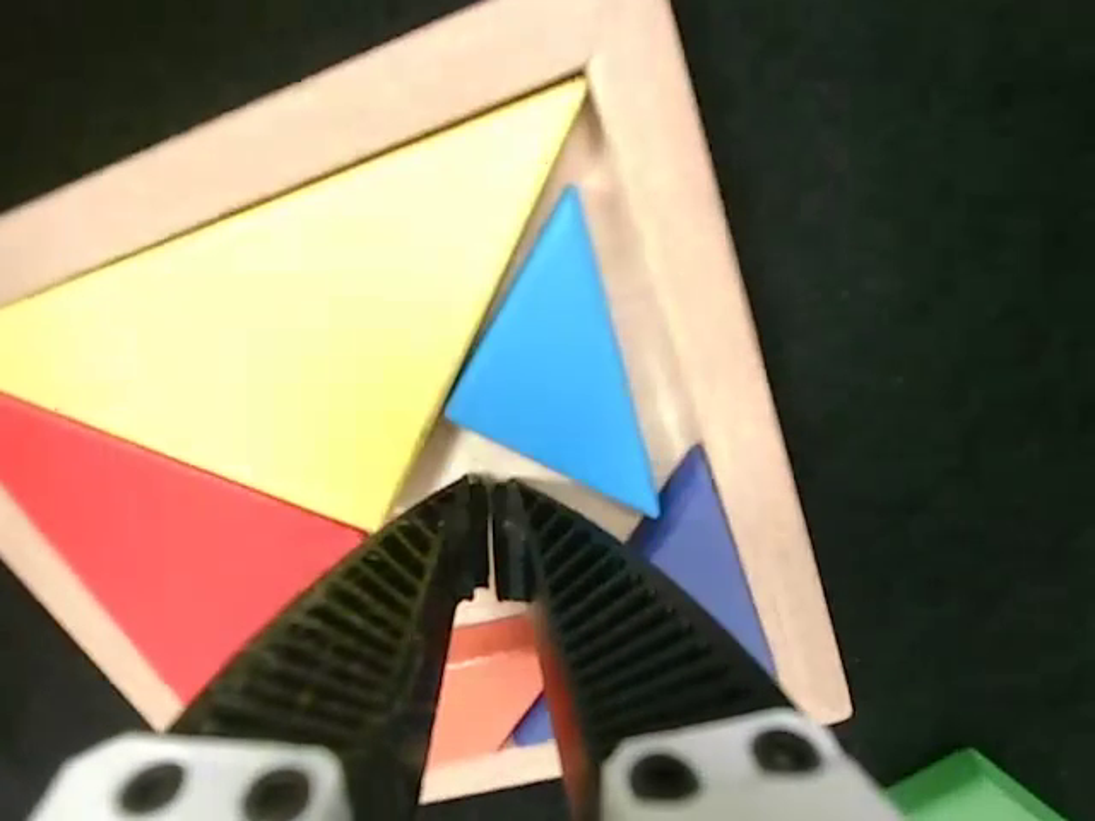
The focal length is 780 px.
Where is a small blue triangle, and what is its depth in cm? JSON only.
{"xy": [541, 389], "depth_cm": 11.4}
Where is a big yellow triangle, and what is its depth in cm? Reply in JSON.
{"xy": [279, 349], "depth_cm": 11.3}
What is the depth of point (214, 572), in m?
0.13
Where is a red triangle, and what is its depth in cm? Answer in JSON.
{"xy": [192, 556], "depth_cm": 13.0}
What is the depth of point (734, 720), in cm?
7.7
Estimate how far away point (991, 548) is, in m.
0.13
